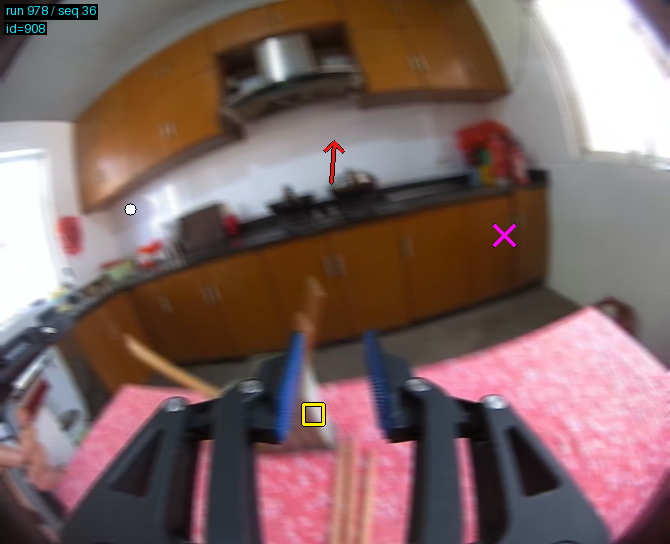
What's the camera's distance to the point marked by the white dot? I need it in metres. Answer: That's 1.83 m.
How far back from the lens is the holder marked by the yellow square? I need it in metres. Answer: It's roughly 0.28 m from the lens.
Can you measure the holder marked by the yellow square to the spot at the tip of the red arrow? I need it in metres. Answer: Just about 1.84 m.
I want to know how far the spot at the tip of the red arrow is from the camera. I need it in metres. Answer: The camera is 1.74 m from the spot at the tip of the red arrow.
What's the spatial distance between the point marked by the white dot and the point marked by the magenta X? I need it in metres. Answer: My estimate is 3.08 m.
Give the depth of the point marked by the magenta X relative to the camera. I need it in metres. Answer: That's 1.38 m.
